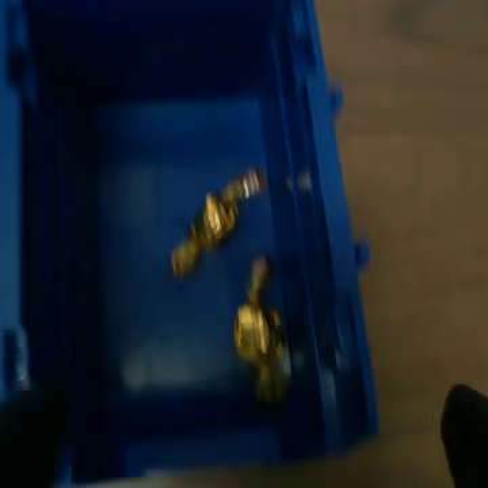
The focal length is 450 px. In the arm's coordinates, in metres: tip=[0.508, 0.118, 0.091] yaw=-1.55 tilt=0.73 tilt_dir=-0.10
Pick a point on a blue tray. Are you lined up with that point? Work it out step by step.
Blue tray: pixel (107, 106)
Where the gripper would land if it went straight down: (235, 369)
Offset right in the image ~ -0.065 m
Offset up in the image ~ 0.119 m
Image right, in the arm's axes = (cos(yaw), sin(yaw)) = (cos(-1.55), sin(-1.55)) = (0.021, -1.000)
Image up, in the arm's axes = (-sin(yaw), cos(yaw)) = (1.000, 0.021)
Move = offset right * image right + offset up * image up = -0.065 * (0.021, -1.000) + 0.119 * (1.000, 0.021) = (0.118, 0.067) m
New position = tip + move = (0.508, 0.118) + (0.118, 0.067) = (0.626, 0.185) m
Length of the move = sqrt(0.118**2 + 0.067**2) = 0.136 m
Lined up (within 0.02 m)? 0.136 >= 0.02, so no
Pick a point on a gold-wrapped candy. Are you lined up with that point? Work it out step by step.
Gold-wrapped candy: pixel (258, 331)
Where the gripper would land if it went straight down: (235, 369)
Offset right in the image ~ 0.008 m
Offset up in the image ~ 0.016 m
Image right, in the arm's axes = (cos(yaw), sin(yaw)) = (cos(-1.55), sin(-1.55)) = (0.021, -1.000)
Image up, in the arm's axes = (-sin(yaw), cos(yaw)) = (1.000, 0.021)
Move = offset right * image right + offset up * image up = 0.008 * (0.021, -1.000) + 0.016 * (1.000, 0.021) = (0.016, -0.008) m
New position = tip + move = (0.508, 0.118) + (0.016, -0.008) = (0.524, 0.110) m
Length of the move = sqrt(0.016**2 + (-0.008)**2) = 0.018 m
Lined up (within 0.02 m)? 0.018 < 0.02, so yes
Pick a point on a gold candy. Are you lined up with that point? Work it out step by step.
Gold candy: pixel (213, 224)
Where the gripper would land if it went straight down: (235, 369)
Offset right in the image ~ -0.012 m
Offset up in the image ~ 0.062 m
Image right, in the arm's axes = (cos(yaw), sin(yaw)) = (cos(-1.55), sin(-1.55)) = (0.021, -1.000)
Image up, in the arm's axes = (-sin(yaw), cos(yaw)) = (1.000, 0.021)
Move = offset right * image right + offset up * image up = -0.012 * (0.021, -1.000) + 0.062 * (1.000, 0.021) = (0.062, 0.013) m
New position = tip + move = (0.508, 0.118) + (0.062, 0.013) = (0.570, 0.131) m
Length of the move = sqrt(0.062**2 + 0.013**2) = 0.063 m
Lined up (within 0.02 m)? 0.063 >= 0.02, so no
